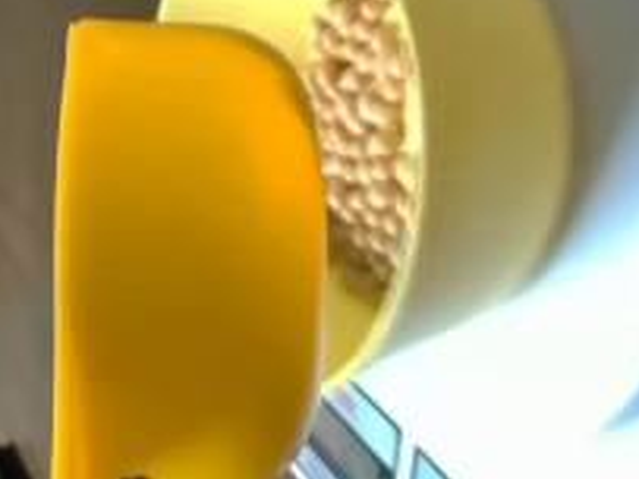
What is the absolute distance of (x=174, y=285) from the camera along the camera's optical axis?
10.7 centimetres

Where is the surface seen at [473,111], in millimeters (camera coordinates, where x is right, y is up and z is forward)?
(26, 23, 197)

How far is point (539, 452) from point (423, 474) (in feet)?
0.16

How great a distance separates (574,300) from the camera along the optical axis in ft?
0.74

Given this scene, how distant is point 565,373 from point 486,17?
0.08 metres

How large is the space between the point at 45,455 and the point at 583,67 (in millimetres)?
546

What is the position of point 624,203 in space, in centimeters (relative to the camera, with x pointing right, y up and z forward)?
(5.5, 0.7, 21.5)

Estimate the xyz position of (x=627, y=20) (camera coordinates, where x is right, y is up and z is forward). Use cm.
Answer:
(5.4, 4.0, 21.0)

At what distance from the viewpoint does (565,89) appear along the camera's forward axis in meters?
0.22

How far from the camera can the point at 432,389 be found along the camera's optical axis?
11.23 inches

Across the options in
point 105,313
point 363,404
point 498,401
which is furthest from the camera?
point 363,404

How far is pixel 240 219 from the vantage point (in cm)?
11.0

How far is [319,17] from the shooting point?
0.27 metres

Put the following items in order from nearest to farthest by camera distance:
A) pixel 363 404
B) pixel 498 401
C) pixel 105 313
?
pixel 105 313, pixel 498 401, pixel 363 404

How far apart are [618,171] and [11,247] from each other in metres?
0.57

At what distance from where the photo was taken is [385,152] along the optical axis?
25.5cm

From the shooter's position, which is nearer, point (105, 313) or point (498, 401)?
point (105, 313)

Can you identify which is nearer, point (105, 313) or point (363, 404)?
point (105, 313)

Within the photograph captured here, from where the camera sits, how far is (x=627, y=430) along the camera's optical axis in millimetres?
237

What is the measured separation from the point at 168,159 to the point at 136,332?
0.73 inches

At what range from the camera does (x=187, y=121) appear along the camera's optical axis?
0.11m

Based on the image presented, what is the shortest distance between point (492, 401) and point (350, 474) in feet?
0.30
